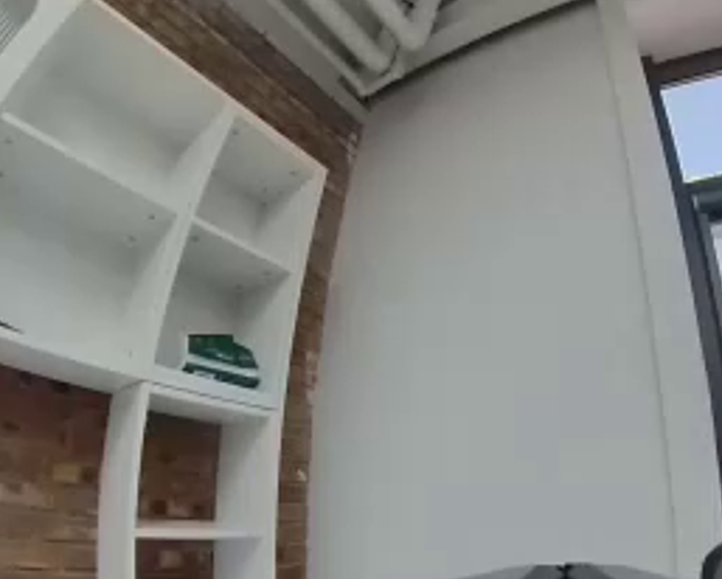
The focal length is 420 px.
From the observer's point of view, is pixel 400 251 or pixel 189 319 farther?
pixel 400 251

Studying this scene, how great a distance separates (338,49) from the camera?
5.563 feet

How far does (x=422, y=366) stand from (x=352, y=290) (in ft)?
1.53

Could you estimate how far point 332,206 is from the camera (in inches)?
70.12

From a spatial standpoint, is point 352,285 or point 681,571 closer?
point 681,571

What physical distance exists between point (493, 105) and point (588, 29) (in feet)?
1.53

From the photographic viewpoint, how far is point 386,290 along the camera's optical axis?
1414mm

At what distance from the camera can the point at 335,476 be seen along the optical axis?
127.3 cm

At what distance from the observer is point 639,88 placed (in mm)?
1017

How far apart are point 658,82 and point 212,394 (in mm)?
1810

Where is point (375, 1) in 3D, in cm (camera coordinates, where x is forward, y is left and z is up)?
(142.6, 2.5, 99.4)

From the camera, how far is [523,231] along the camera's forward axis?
110.4 centimetres

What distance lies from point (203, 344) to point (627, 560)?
3.183 feet

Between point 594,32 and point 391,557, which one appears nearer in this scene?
point 391,557

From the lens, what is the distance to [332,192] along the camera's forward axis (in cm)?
180.0

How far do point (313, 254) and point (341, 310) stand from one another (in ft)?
0.81

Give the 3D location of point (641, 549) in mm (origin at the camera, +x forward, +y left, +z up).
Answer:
(586, -490, -504)

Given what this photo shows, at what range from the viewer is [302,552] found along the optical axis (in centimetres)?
125.3

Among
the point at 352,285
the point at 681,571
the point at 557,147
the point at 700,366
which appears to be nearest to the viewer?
the point at 681,571

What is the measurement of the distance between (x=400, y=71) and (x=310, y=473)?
4.948ft

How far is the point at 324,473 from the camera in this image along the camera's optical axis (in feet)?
4.30

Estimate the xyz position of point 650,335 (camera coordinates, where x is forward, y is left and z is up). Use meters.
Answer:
(0.739, -0.591, -0.089)

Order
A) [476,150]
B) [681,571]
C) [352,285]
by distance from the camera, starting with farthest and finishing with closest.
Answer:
1. [352,285]
2. [476,150]
3. [681,571]
